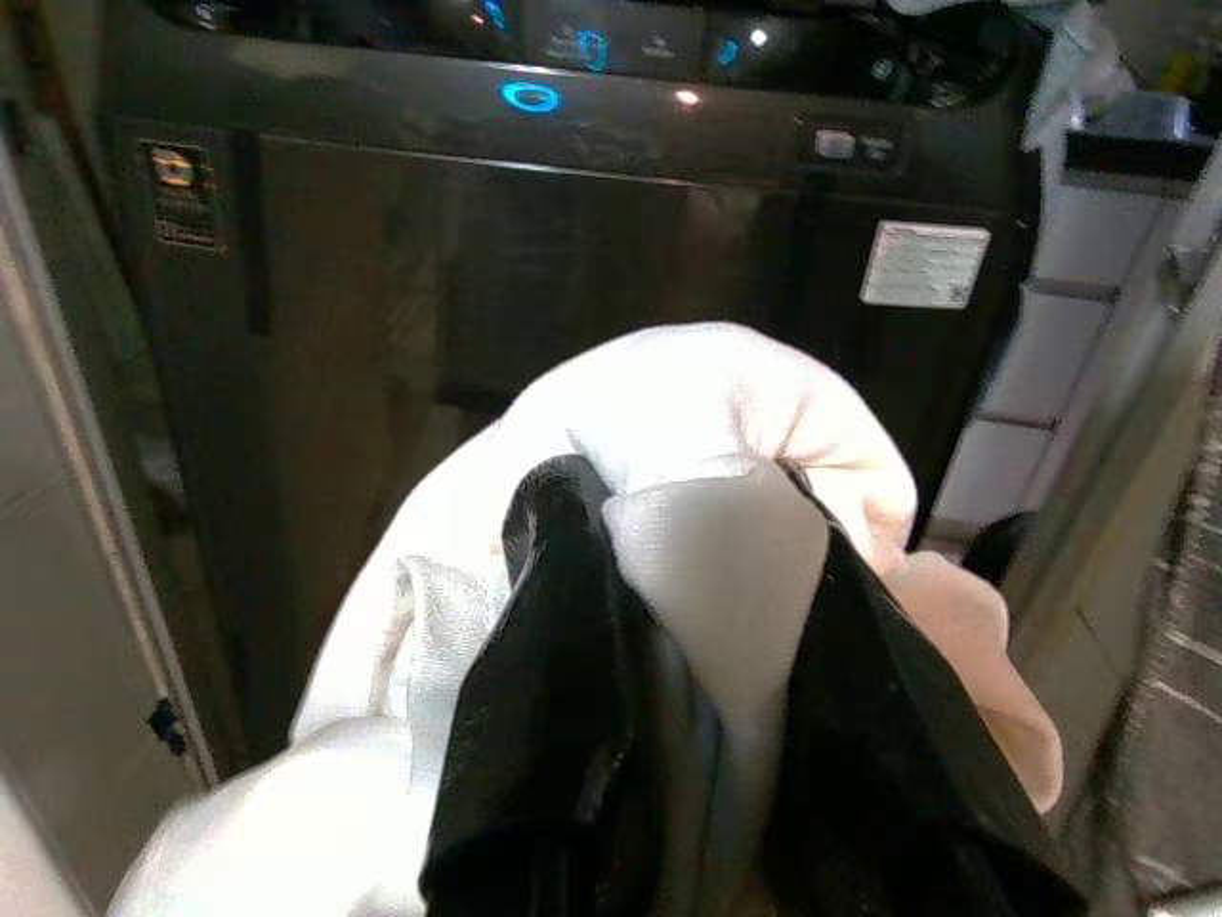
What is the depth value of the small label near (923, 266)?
391 millimeters
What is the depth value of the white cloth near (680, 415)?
85 millimeters
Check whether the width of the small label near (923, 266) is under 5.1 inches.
Yes
